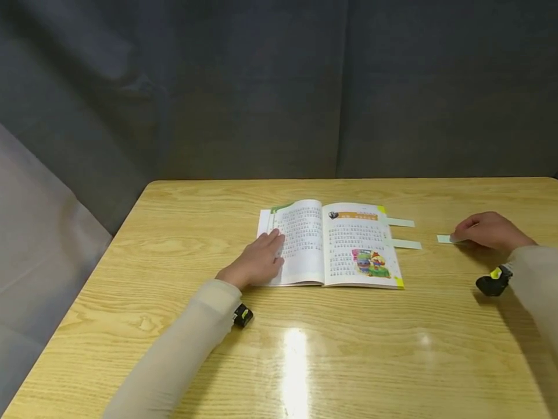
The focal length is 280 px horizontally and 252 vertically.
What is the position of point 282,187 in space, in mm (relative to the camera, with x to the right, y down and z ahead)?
(8, -62, 712)

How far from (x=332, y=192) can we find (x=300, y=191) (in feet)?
0.26

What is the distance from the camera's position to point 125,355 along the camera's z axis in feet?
1.56

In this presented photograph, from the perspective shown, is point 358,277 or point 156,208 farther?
point 156,208

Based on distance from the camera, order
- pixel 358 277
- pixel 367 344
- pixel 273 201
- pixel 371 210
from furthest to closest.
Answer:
pixel 273 201 → pixel 371 210 → pixel 358 277 → pixel 367 344

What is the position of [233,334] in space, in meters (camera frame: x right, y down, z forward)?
(-0.075, 0.232, 0.477)

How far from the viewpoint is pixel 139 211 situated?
72.0 centimetres

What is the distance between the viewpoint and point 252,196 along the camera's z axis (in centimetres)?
70.6

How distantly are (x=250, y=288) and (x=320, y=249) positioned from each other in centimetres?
15.3

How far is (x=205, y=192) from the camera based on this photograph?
73.8 centimetres

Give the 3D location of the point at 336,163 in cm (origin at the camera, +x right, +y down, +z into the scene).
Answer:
(13.5, -12.0, 66.4)

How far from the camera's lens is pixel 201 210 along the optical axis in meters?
0.70

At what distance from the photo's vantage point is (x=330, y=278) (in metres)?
0.50

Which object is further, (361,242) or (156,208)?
(156,208)

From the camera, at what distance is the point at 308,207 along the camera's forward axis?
60.9 centimetres

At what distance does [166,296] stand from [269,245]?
221 mm

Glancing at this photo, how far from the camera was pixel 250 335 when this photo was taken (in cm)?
46.9

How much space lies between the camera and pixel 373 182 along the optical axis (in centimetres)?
67.9

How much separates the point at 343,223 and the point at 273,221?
0.502 ft

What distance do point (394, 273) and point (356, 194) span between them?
8.94 inches

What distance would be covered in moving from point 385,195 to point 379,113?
7.84 inches

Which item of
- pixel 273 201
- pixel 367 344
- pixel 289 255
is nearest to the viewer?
pixel 367 344
